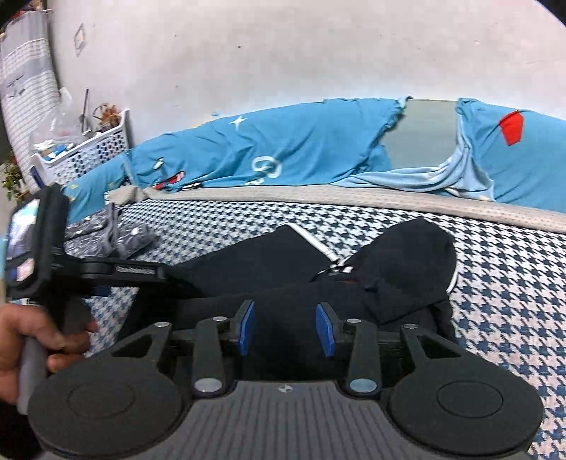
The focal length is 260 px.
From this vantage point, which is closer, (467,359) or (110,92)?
(467,359)

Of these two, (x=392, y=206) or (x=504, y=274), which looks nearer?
(x=504, y=274)

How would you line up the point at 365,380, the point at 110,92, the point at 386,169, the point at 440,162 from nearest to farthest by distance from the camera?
the point at 365,380
the point at 440,162
the point at 386,169
the point at 110,92

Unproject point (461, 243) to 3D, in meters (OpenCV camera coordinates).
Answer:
(0.233, -0.003, 0.292)

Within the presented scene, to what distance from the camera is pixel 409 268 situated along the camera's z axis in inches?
8.24

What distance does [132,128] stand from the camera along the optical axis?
2.809 feet

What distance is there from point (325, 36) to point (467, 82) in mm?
294

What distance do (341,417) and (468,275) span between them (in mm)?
285

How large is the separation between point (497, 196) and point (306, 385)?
43.8cm

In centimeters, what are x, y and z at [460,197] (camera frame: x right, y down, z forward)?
(27.9, -7.7, 35.0)

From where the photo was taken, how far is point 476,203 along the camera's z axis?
324mm

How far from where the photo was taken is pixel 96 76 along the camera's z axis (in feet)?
2.628

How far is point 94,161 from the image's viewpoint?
0.753m

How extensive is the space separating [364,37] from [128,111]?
0.902 meters

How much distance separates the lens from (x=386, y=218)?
377mm

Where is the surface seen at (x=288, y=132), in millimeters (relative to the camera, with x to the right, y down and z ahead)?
(7, -220, 483)

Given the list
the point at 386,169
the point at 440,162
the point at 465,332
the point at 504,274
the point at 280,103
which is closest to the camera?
the point at 465,332

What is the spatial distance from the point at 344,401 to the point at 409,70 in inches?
20.94

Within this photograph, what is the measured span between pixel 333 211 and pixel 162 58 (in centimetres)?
72.7

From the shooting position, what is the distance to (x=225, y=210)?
53.5 centimetres

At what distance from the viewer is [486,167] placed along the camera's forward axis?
31.2 cm

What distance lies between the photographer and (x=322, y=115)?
0.442 meters

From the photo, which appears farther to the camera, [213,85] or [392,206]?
[213,85]
